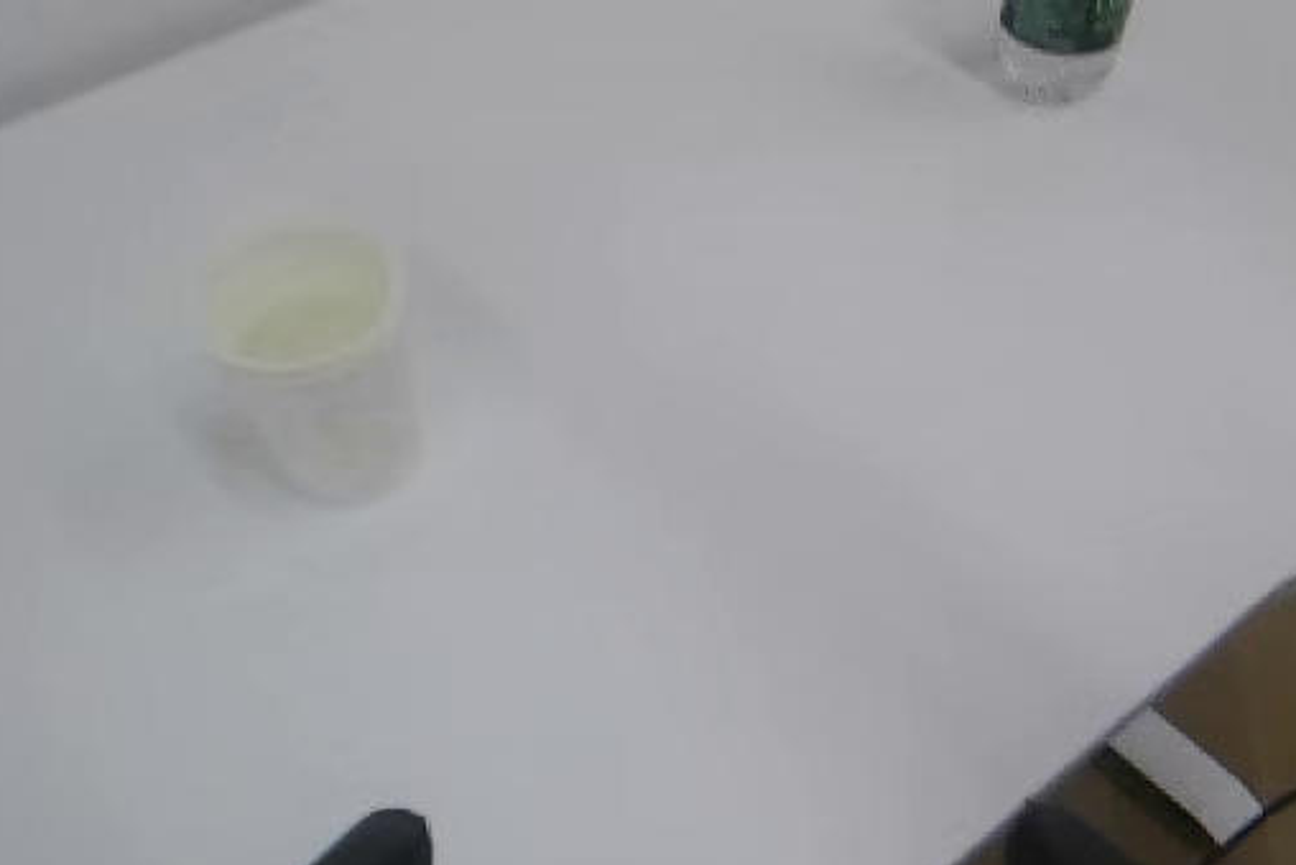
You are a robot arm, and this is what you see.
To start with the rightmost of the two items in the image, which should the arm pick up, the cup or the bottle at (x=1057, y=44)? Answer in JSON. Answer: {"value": "the bottle"}
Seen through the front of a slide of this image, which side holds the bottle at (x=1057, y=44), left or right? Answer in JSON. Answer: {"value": "right"}
